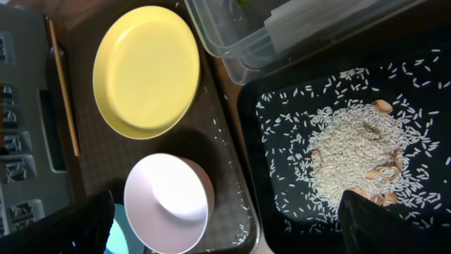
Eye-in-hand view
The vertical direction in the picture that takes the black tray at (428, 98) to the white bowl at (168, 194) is down.
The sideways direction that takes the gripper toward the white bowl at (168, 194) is left.
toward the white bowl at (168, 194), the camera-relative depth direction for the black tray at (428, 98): farther
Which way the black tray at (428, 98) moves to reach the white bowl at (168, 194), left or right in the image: left.
